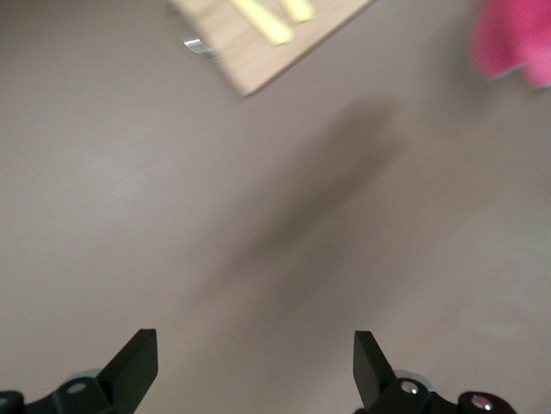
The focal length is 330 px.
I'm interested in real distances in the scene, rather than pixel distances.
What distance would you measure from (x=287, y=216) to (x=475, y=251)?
0.368 meters

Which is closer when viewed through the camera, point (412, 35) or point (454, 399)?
point (412, 35)

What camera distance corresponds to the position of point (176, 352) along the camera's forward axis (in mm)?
503

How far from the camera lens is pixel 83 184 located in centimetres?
45.3

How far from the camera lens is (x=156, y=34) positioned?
457 millimetres

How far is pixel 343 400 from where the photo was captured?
57.7 centimetres

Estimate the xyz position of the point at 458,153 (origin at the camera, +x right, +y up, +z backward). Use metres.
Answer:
(0.318, 0.100, -0.585)

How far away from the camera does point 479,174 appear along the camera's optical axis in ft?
1.963

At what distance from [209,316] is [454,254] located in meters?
0.442

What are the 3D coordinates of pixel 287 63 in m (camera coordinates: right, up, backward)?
(0.013, 0.221, -0.499)

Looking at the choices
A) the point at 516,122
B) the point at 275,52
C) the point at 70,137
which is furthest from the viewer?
the point at 516,122

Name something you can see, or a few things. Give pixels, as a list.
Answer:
- cloth (516, 39)

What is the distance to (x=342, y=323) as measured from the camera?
56.2 cm

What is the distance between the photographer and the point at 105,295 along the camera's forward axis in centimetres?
47.3

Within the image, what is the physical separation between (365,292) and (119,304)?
1.273ft

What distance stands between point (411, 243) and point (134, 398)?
1.763ft

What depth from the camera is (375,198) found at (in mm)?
556

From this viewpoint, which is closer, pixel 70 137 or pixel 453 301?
pixel 70 137
